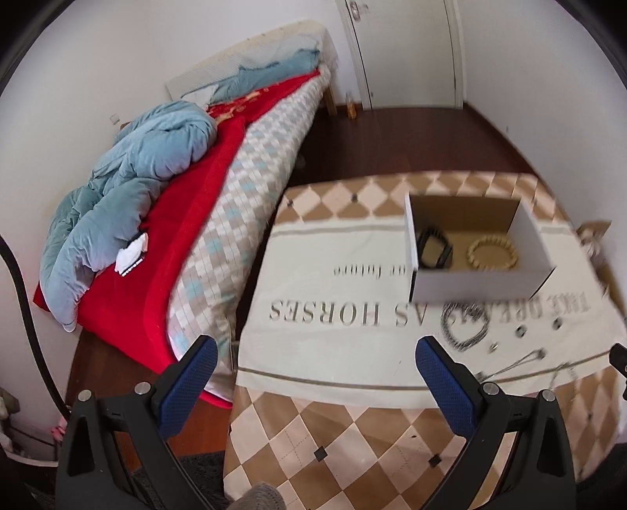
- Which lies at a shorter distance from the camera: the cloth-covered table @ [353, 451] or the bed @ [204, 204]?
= cloth-covered table
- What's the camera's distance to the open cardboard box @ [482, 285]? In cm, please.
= 21.7
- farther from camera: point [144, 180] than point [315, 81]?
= No
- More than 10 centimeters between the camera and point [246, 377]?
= Yes
